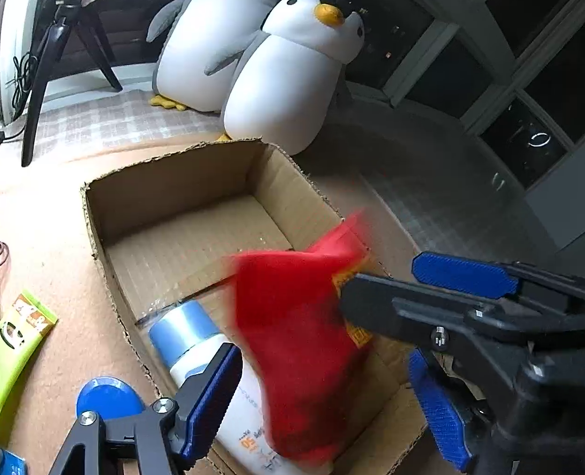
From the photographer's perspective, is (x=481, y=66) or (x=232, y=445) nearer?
(x=232, y=445)

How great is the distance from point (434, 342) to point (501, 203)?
89.9cm

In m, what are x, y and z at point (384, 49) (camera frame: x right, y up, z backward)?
(0.220, 0.503, -0.611)

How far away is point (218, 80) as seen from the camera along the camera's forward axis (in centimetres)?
31.6

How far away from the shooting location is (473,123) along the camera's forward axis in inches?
44.77

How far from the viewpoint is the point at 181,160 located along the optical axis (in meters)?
0.212

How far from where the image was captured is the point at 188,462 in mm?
58

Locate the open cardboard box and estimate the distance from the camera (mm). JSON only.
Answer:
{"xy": [176, 186], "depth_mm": 225}

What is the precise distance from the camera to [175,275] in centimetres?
21.1

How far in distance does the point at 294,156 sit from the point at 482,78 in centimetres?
113.2

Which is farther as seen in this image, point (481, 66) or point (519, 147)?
point (519, 147)

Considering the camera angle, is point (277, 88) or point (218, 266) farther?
point (277, 88)

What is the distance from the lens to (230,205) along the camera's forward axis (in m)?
0.272

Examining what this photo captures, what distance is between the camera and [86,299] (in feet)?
0.570

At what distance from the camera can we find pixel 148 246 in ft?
0.708

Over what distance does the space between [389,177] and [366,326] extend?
41.1cm

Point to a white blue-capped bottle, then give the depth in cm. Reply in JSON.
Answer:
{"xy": [193, 358], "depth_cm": 15.0}

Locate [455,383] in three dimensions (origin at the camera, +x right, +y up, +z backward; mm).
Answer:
(53, -47, -74)

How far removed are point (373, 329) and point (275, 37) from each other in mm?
280
